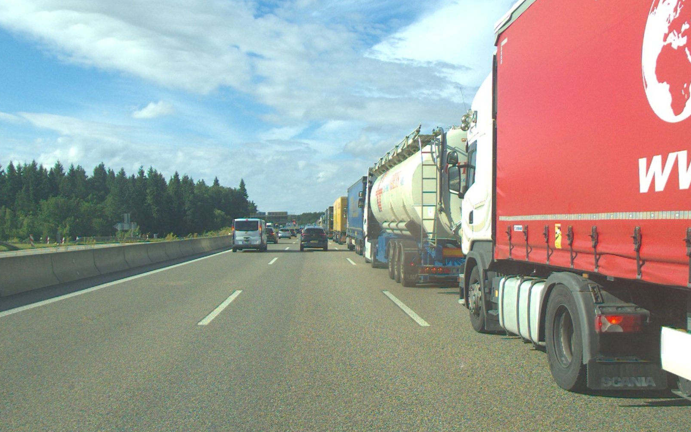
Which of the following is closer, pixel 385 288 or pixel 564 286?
pixel 564 286

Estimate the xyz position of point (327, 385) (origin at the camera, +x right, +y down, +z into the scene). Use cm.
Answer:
(-17, 157, 668)

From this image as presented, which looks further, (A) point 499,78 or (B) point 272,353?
(A) point 499,78

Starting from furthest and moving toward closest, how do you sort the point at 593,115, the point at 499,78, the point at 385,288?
the point at 385,288
the point at 499,78
the point at 593,115

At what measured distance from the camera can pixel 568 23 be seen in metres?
6.79

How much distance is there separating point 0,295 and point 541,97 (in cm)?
1193

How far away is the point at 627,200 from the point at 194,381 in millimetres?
4300

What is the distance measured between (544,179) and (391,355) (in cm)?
270

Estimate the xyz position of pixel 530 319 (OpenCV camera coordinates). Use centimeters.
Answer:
(211, 112, 792)

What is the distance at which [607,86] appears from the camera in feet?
19.1

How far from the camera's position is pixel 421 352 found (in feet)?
27.9

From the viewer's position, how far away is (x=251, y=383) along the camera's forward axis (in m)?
6.70

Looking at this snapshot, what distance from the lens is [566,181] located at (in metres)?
6.63

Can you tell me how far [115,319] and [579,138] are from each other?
7.98 m

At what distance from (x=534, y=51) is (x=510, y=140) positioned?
4.08ft

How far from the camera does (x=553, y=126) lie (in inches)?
280

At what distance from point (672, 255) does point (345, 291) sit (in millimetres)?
12376

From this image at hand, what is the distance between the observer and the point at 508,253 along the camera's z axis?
859cm

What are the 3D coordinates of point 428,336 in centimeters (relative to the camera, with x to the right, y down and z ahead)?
(118, 164, 988)

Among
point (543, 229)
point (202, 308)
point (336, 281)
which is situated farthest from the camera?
point (336, 281)

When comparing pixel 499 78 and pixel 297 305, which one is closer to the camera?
pixel 499 78

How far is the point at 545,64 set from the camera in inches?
286

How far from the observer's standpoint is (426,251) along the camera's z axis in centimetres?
1640
